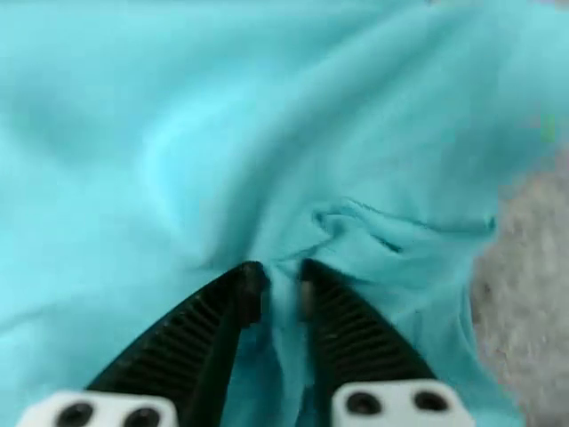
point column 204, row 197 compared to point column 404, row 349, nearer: point column 404, row 349
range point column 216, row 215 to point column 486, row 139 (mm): 85
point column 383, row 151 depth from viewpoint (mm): 123
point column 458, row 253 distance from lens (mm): 126
